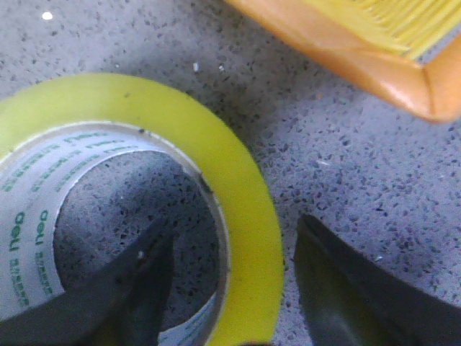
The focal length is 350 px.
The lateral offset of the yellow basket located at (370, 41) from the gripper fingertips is 3 cm right.
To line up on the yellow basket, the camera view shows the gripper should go up.
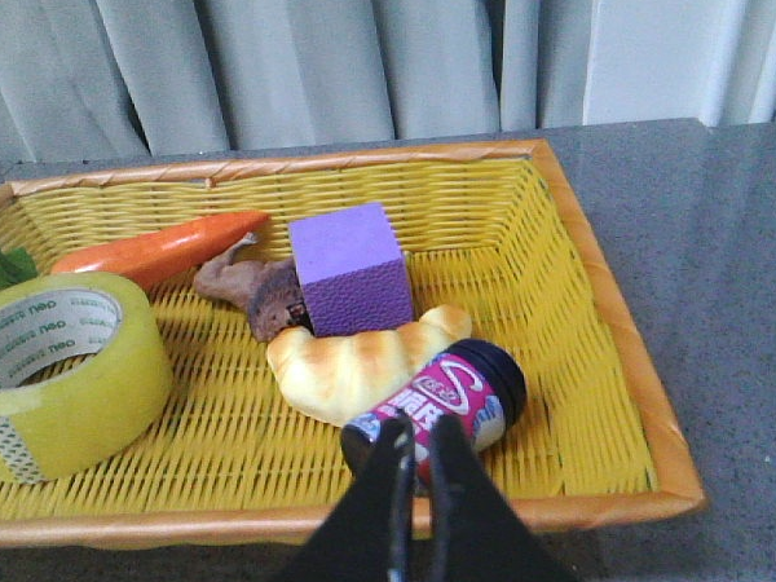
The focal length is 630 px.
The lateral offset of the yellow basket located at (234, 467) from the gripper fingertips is 9 cm left.
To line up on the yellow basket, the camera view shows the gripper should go down.
